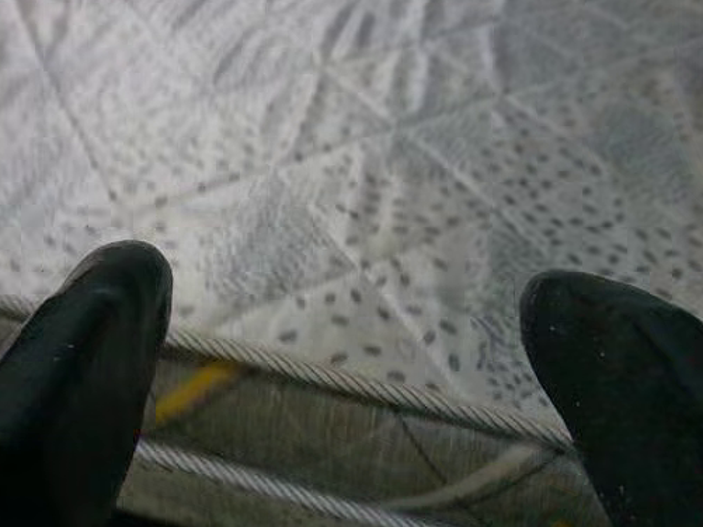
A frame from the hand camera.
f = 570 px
Ranking the spot at pixel (425,118) and the spot at pixel (643,409) by depth, the farther comes out as the spot at pixel (425,118).
Seen from the camera, of the spot at pixel (465,250) and the spot at pixel (368,114) the further one is the spot at pixel (368,114).
The vector from the spot at pixel (465,250) to the spot at pixel (425,118) has a length of 132 mm.
The estimated depth of the spot at pixel (242,202) from the camera is 349 mm.
The range offset of the spot at pixel (487,125) beyond the spot at pixel (365,331) is 127 mm.
In the real scene, the spot at pixel (487,125) and the spot at pixel (643,409) are separated by 370 mm, point to point.
